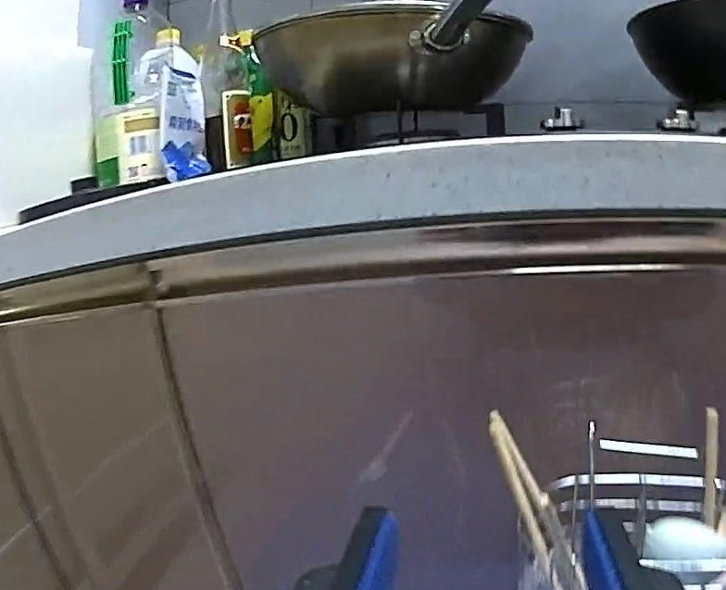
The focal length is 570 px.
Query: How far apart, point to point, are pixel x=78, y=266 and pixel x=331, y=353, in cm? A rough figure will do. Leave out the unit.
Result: 23
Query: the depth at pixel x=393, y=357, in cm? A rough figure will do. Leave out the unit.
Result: 37
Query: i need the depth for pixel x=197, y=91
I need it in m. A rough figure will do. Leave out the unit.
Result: 0.68
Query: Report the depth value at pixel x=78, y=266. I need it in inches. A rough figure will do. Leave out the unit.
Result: 17
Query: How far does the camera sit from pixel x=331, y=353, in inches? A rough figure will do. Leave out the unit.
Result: 15
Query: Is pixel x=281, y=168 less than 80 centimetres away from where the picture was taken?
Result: Yes
